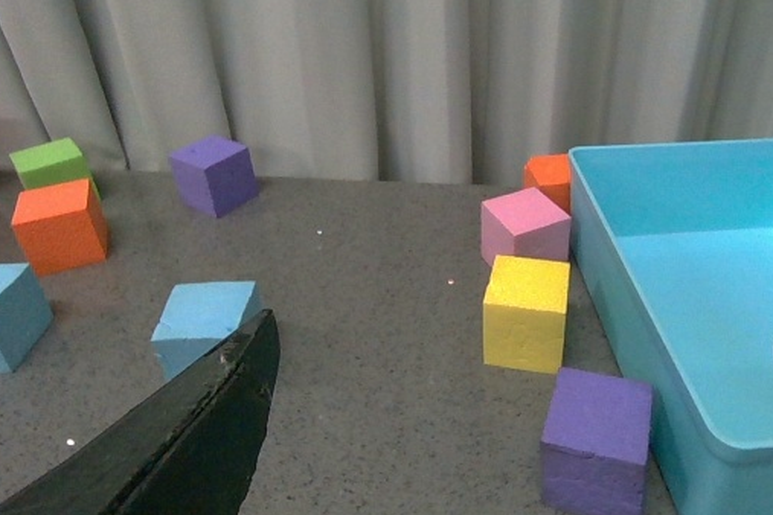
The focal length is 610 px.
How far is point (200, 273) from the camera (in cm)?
56.6
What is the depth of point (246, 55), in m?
0.675
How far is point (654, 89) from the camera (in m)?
0.667
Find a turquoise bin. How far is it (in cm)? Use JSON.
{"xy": [703, 239], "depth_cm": 60.2}
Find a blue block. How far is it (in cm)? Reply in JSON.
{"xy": [12, 305], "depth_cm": 46.5}
